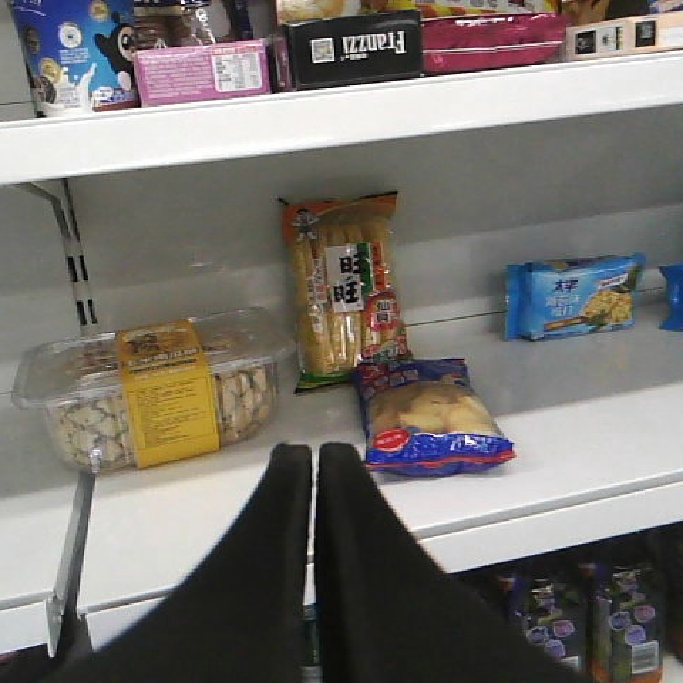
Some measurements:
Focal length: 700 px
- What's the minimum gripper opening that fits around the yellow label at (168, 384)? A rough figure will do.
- About 7 cm
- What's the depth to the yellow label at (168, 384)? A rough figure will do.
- About 58 cm
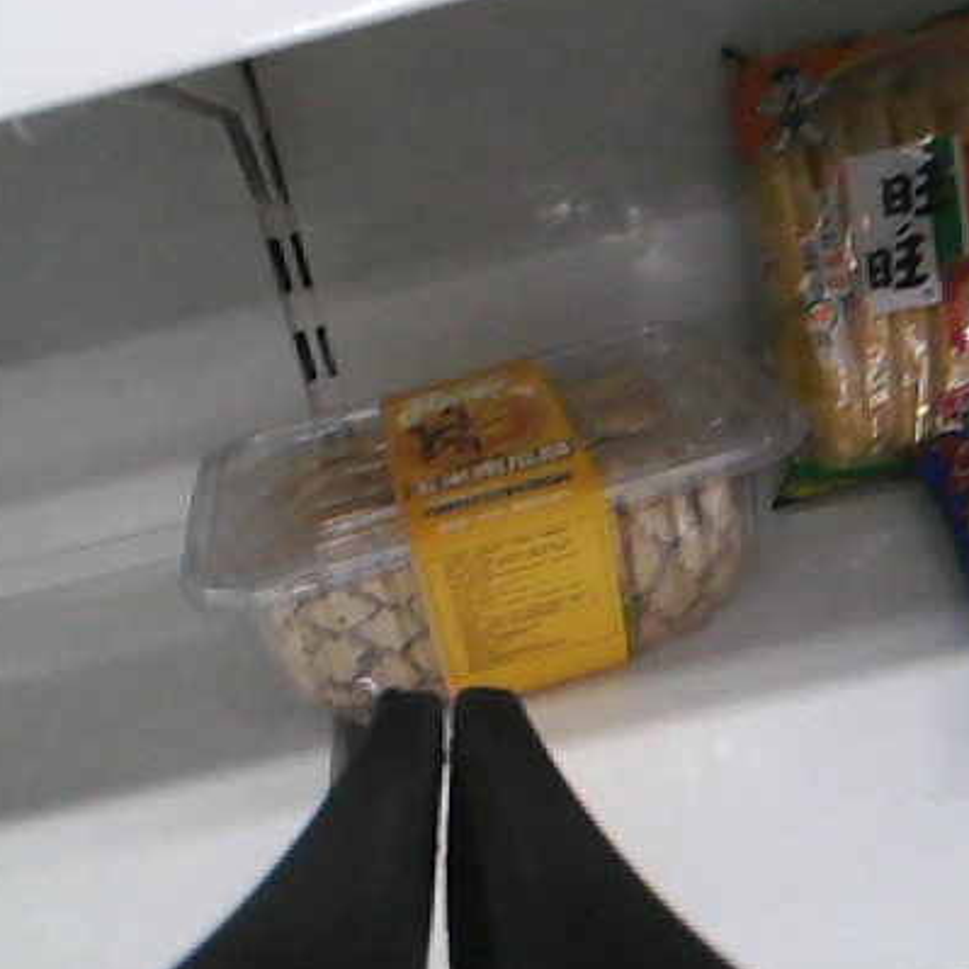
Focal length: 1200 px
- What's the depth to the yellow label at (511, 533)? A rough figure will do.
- About 43 cm
